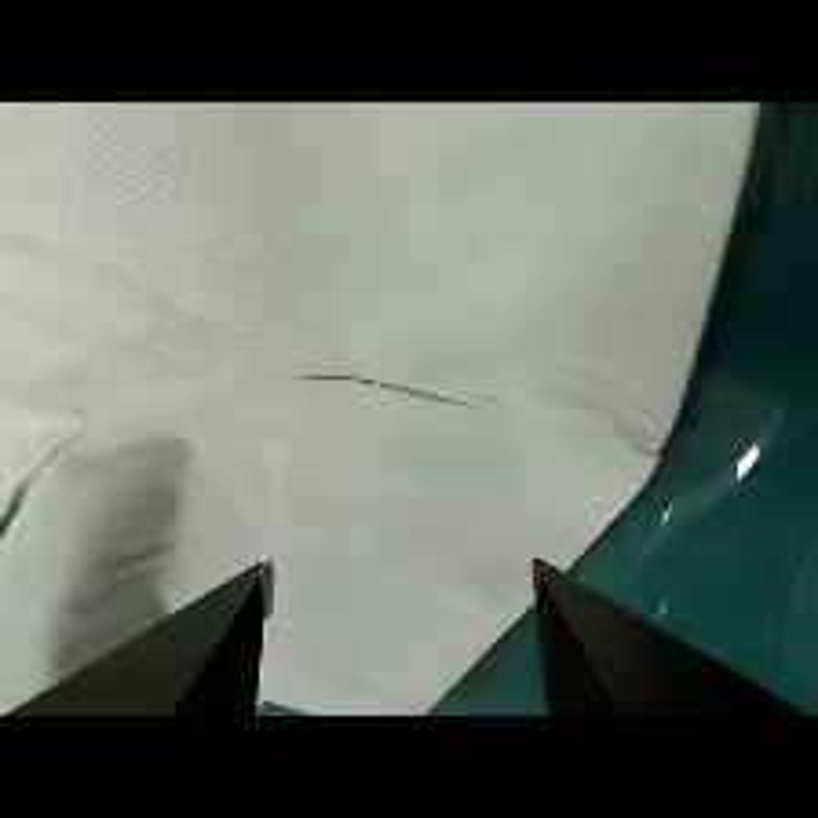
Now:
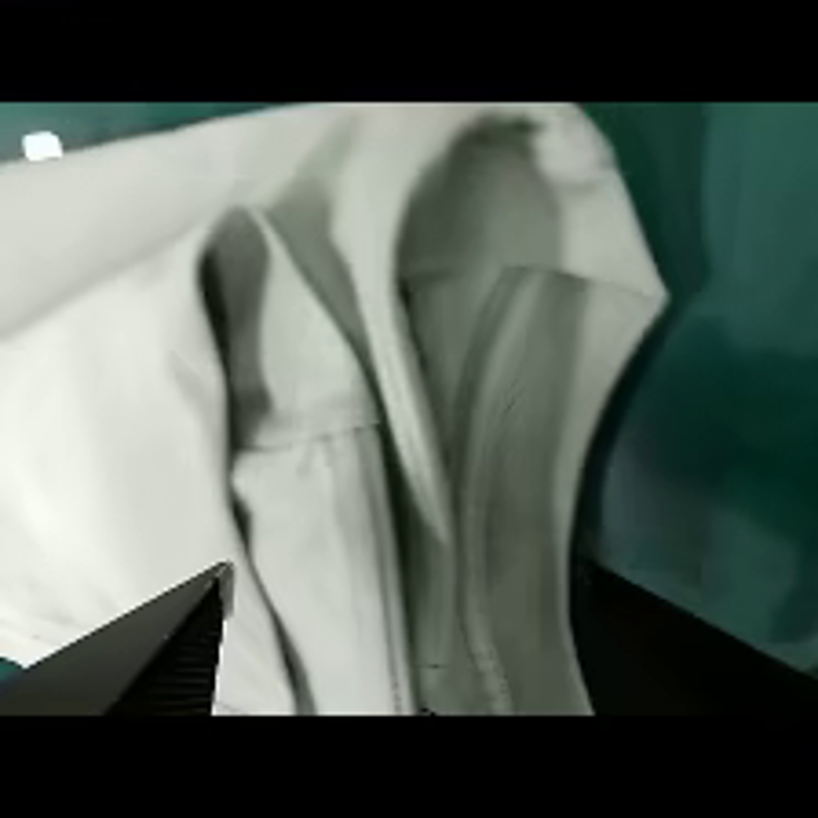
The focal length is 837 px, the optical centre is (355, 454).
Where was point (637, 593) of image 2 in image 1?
on the gripper
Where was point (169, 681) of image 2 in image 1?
on the gripper
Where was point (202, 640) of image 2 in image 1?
on the gripper
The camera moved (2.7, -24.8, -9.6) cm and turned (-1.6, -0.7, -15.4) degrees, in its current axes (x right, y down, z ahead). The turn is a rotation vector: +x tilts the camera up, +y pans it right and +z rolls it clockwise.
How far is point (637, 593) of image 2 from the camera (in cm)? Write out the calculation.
In image 1: it moves with the camera, so can't triangulate
Estimated depth: about 17.2 cm
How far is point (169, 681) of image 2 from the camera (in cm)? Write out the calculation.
In image 1: it moves with the camera, so can't triangulate
Estimated depth: about 16.3 cm
